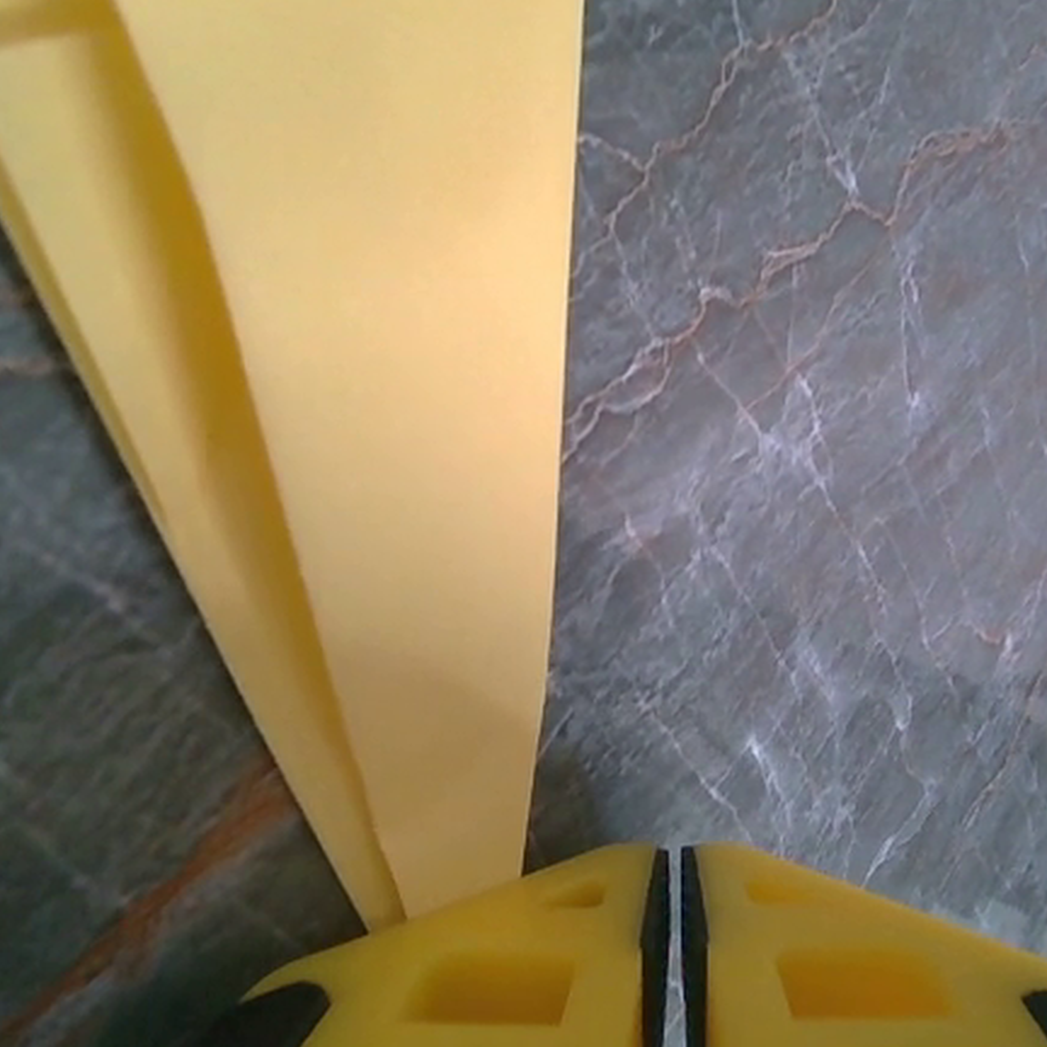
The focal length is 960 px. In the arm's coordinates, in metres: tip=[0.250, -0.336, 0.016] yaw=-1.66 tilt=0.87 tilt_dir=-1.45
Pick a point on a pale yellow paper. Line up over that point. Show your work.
Pale yellow paper: at (367, 107)
Where the gripper would land: (630, 863)
Offset right in the picture ≈ -0.022 m
Offset up in the picture ≈ 0.069 m
Picture right, in the arm's axes = (cos(yaw), sin(yaw)) = (cos(-1.66), sin(-1.66)) = (-0.089, -0.996)
Picture up, in the arm's axes = (-sin(yaw), cos(yaw)) = (0.996, -0.089)
Move = offset right × picture right + offset up × picture up = -0.022 × (-0.089, -0.996) + 0.069 × (0.996, -0.089) = (0.071, 0.016) m
Target = tip + move = (0.250, -0.336) + (0.071, 0.016) = (0.321, -0.320) m
Length of the move = √(0.071² + 0.016²) = 0.073 m
Already lined up (within 0.02 m)? 0.073 ≥ 0.02, so no
